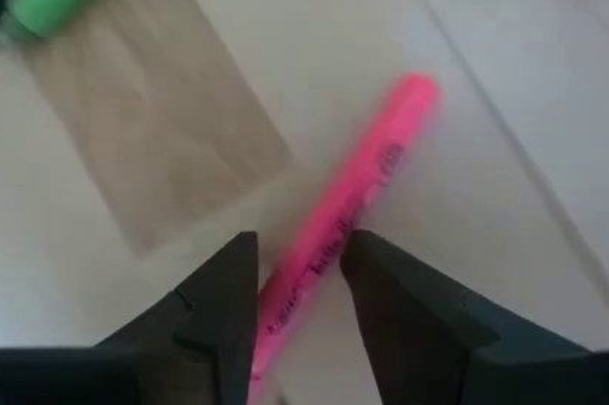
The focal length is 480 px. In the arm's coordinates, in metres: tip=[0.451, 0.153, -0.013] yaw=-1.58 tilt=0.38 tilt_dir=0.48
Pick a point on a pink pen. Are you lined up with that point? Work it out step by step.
Pink pen: pixel (357, 203)
Where the gripper would land: (308, 249)
Gap right in the image ≈ 0.011 m
Gap up in the image ≈ 0.012 m
Image right, in the arm's axes = (cos(yaw), sin(yaw)) = (cos(-1.58), sin(-1.58)) = (-0.009, -1.000)
Image up, in the arm's axes = (-sin(yaw), cos(yaw)) = (1.000, -0.009)
Move = gap right × image right + gap up × image up = 0.011 × (-0.009, -1.000) + 0.012 × (1.000, -0.009) = (0.012, -0.011) m
New position = tip + move = (0.451, 0.153) + (0.012, -0.011) = (0.463, 0.142) m
Length of the move = √(0.012² + (-0.011)²) = 0.016 m
Lined up (within 0.02 m)? 0.016 < 0.02, so yes
